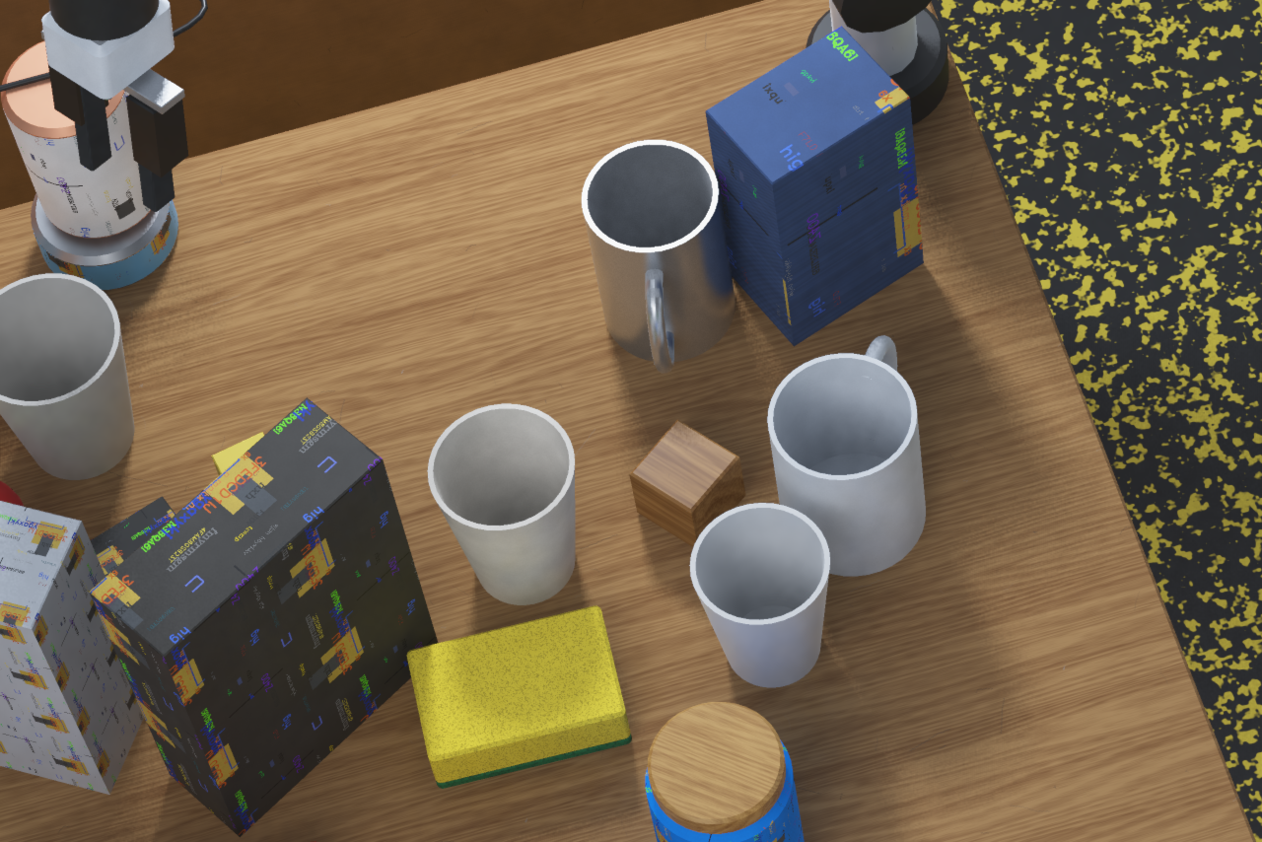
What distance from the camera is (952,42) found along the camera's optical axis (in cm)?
343.6

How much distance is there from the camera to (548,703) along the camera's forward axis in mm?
2246

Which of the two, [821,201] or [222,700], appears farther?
[821,201]

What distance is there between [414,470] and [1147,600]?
1.413ft

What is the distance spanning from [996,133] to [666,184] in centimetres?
105.0

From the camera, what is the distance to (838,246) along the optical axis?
234.5 centimetres

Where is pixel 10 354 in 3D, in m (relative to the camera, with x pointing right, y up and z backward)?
(-0.361, 0.039, -2.378)

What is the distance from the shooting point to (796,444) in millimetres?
2312

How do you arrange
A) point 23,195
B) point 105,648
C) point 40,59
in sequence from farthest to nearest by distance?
1. point 23,195
2. point 40,59
3. point 105,648

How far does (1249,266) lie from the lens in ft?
10.778

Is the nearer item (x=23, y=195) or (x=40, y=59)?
(x=40, y=59)

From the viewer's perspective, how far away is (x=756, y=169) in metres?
2.265

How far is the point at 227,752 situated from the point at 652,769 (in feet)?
0.810

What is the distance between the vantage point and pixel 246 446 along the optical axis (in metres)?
2.360

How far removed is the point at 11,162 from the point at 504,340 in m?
0.596

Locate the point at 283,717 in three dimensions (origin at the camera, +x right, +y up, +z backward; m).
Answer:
(-0.188, -0.161, -2.219)

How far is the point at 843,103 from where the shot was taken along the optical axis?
7.480 ft
